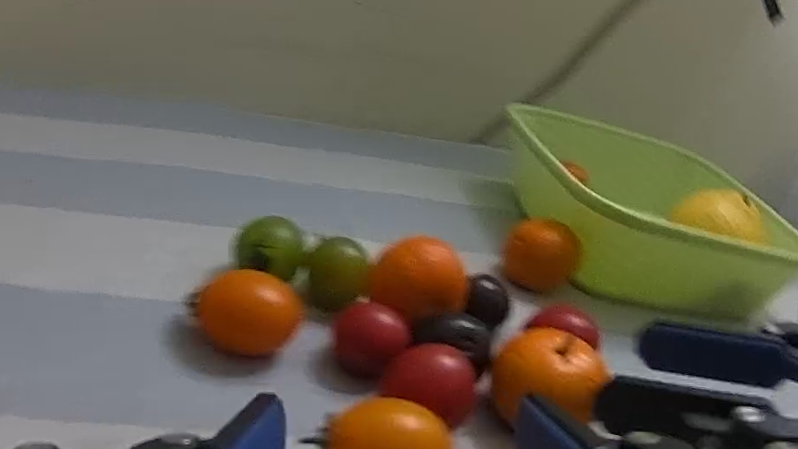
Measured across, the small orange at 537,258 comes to 37 mm.
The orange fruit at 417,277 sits 234 mm from the camera.
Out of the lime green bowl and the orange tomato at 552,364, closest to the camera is the orange tomato.
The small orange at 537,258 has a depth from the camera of 299 mm.
